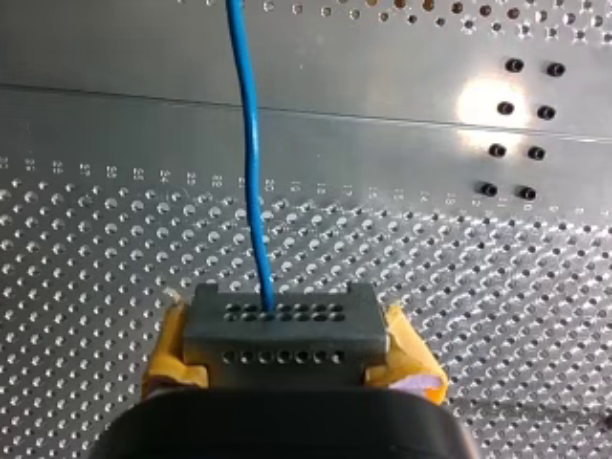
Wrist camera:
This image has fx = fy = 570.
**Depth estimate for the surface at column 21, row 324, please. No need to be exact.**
Seen from the camera, the surface at column 21, row 324 lies at a depth of 46 cm.

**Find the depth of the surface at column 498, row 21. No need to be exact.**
Seen from the camera, the surface at column 498, row 21 lies at a depth of 42 cm.

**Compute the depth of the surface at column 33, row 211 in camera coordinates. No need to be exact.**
Seen from the camera, the surface at column 33, row 211 lies at a depth of 43 cm.

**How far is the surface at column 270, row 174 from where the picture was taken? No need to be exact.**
The depth of the surface at column 270, row 174 is 44 cm.

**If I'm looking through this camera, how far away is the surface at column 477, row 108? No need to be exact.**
The scene depth at the surface at column 477, row 108 is 43 cm.

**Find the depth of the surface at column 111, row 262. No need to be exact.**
The distance between the camera and the surface at column 111, row 262 comes out to 45 cm.

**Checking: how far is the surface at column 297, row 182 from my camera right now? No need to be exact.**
The scene depth at the surface at column 297, row 182 is 44 cm.

